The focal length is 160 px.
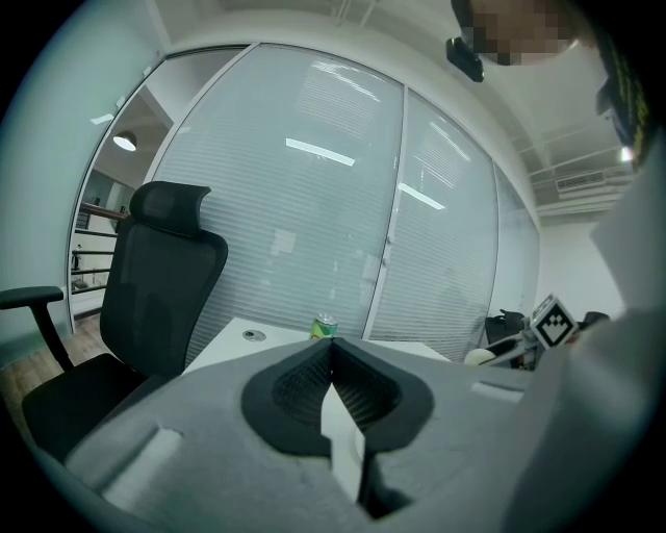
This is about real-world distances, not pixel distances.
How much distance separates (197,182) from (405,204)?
89.8 centimetres

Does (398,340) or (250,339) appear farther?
(398,340)

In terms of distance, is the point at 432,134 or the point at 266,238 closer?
the point at 266,238

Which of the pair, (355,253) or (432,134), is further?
(432,134)

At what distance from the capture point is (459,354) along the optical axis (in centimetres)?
84.7

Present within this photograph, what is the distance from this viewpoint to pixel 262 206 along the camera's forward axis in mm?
534

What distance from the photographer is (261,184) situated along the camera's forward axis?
1.729ft

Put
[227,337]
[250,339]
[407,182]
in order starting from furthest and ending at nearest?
[407,182]
[250,339]
[227,337]

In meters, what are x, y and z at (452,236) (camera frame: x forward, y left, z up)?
(0.761, -0.676, 0.160)

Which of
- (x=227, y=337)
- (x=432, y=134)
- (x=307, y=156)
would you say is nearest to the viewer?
(x=227, y=337)

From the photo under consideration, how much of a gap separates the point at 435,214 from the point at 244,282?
0.95m

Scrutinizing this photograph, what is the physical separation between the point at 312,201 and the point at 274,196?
147 millimetres

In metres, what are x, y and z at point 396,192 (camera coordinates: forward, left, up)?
(0.653, -0.293, 0.334)

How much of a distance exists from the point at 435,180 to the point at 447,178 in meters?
0.14

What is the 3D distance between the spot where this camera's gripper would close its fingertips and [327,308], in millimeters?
510

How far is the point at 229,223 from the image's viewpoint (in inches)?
19.97

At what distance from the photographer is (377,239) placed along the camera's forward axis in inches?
25.34

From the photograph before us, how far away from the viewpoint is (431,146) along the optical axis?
721mm

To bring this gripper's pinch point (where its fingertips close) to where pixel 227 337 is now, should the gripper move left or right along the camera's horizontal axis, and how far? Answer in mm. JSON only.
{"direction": "left", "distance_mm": 282}

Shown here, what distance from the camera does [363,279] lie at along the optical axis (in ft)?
2.09

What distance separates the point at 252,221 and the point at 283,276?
0.23 metres

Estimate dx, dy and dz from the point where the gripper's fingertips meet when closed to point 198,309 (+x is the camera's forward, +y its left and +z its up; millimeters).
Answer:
(240, 384, -72)

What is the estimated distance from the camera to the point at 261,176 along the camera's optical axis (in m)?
0.52

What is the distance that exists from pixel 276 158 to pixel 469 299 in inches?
52.53

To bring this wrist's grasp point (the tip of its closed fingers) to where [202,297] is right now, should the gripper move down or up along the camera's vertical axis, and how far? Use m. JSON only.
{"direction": "down", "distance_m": 0.037}

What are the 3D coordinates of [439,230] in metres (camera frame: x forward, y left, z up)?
(0.732, -0.566, 0.183)

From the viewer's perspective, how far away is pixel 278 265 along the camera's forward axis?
55.7cm
